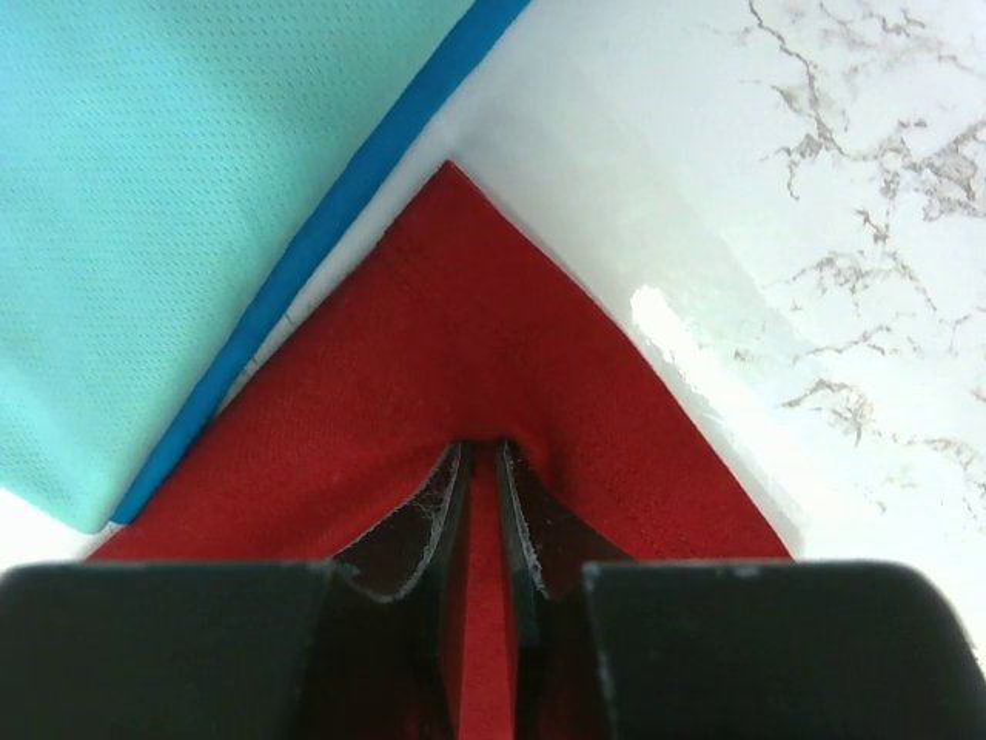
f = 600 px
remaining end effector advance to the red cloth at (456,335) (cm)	2
